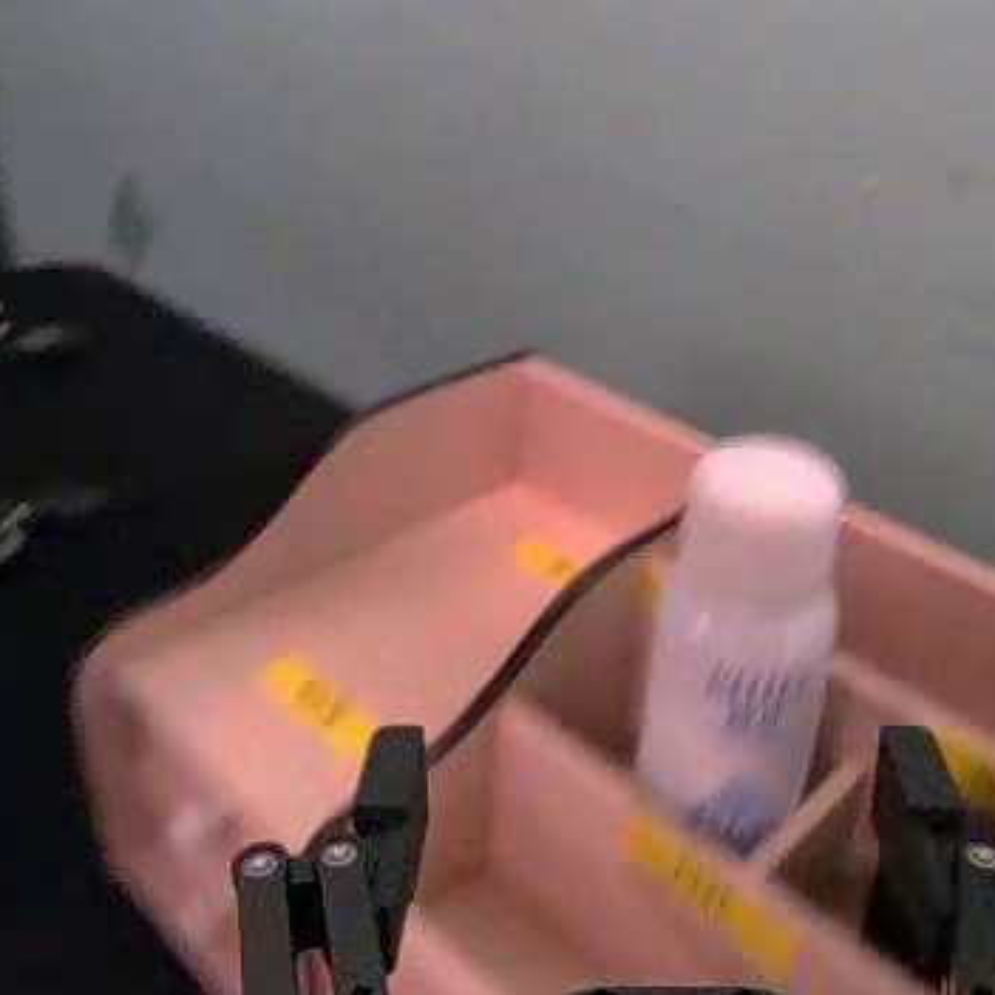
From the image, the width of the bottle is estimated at 4.2 centimetres.
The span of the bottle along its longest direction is 9.9 centimetres.
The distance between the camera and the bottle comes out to 25.0 centimetres.
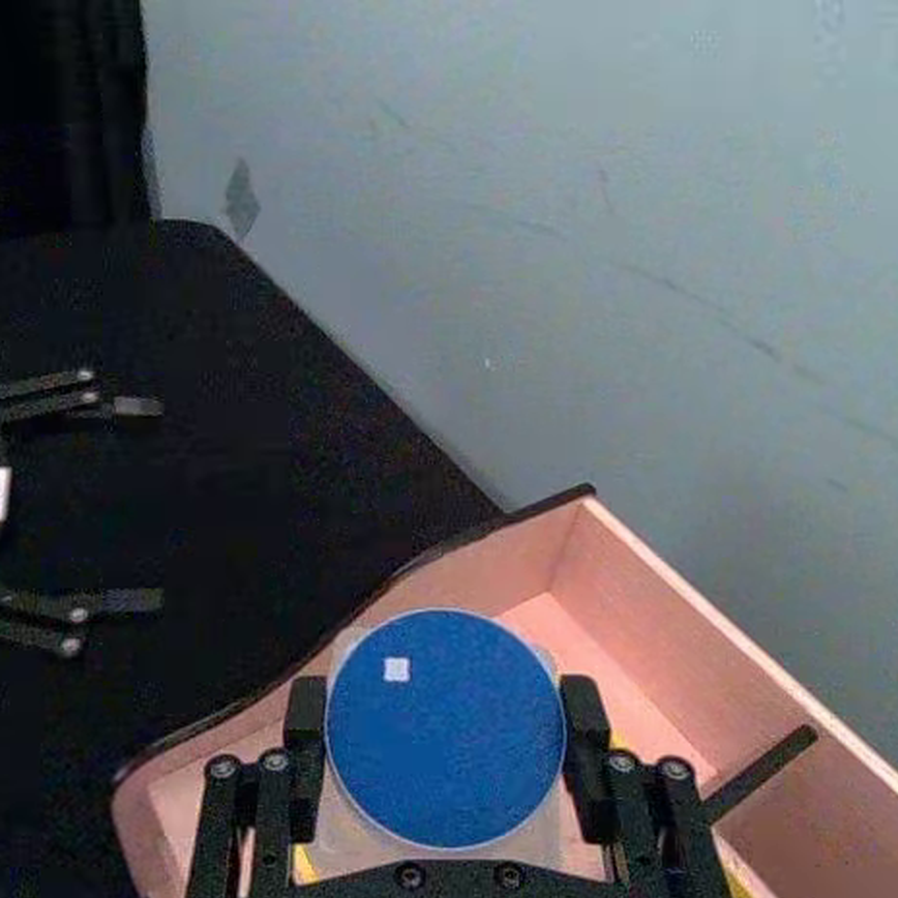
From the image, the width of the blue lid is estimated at 4.7 centimetres.
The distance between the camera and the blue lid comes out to 15.1 centimetres.
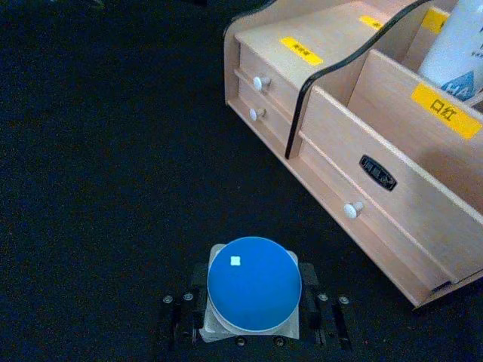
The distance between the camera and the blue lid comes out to 15.2 centimetres.
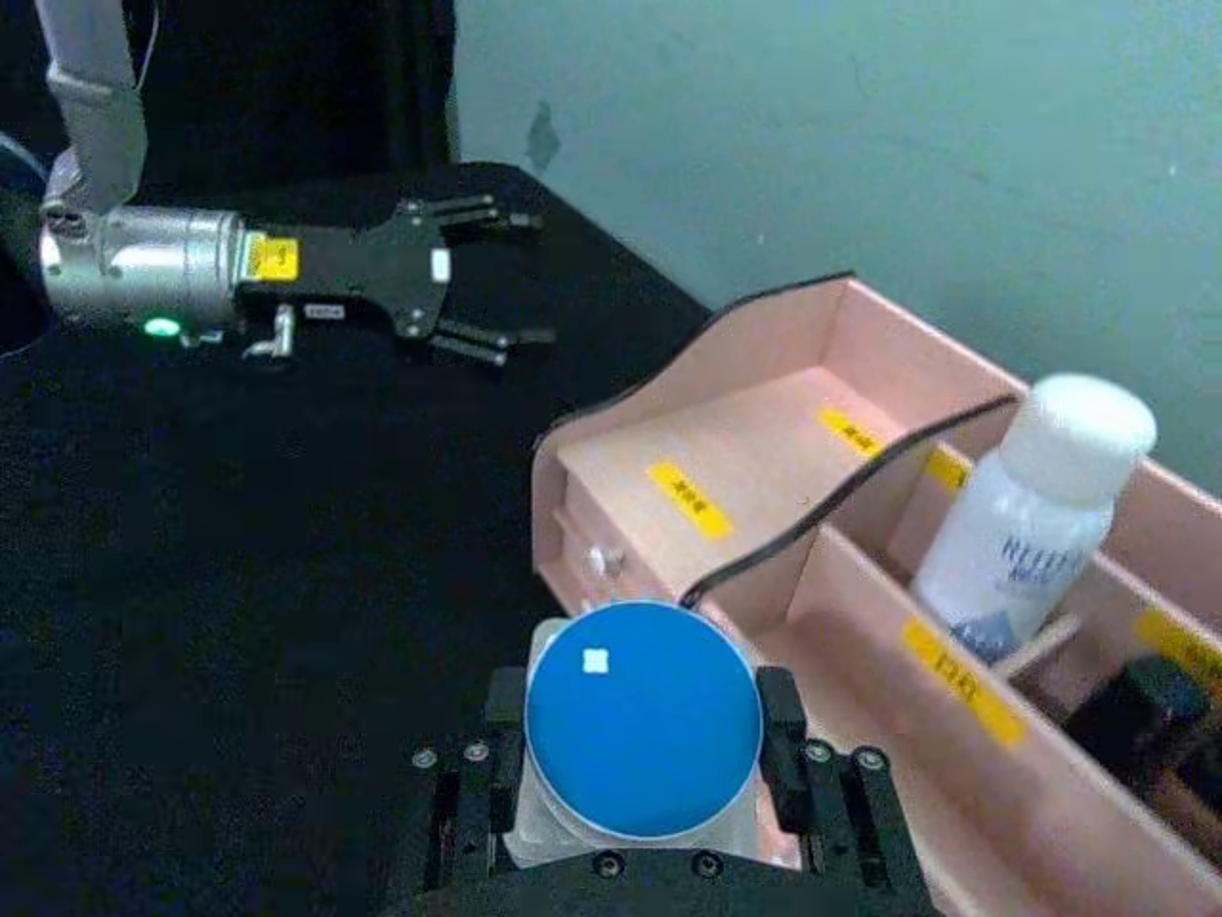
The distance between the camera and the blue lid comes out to 15.1 centimetres.
